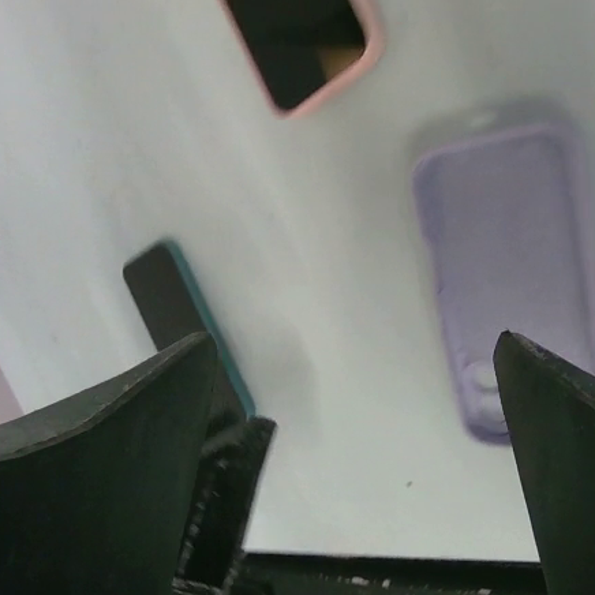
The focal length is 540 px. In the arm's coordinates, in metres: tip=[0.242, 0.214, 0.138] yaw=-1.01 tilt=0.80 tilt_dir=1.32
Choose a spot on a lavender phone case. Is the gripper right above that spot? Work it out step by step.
Lavender phone case: at (494, 194)
Spot straight below the gripper: (513, 251)
Offset right in the image ≈ -0.010 m
Offset up in the image ≈ 0.025 m
Image right, in the arm's axes = (cos(yaw), sin(yaw)) = (cos(-1.01), sin(-1.01)) = (0.532, -0.847)
Image up, in the arm's axes = (-sin(yaw), cos(yaw)) = (0.847, 0.532)
Move = offset right * image right + offset up * image up = -0.010 * (0.532, -0.847) + 0.025 * (0.847, 0.532) = (0.016, 0.022) m
New position = tip + move = (0.242, 0.214) + (0.016, 0.022) = (0.258, 0.236) m
Distance to move = sqrt(0.016^2 + 0.022^2) = 0.027 m
Lined up (within 0.02 m)? 0.027 >= 0.02, so no
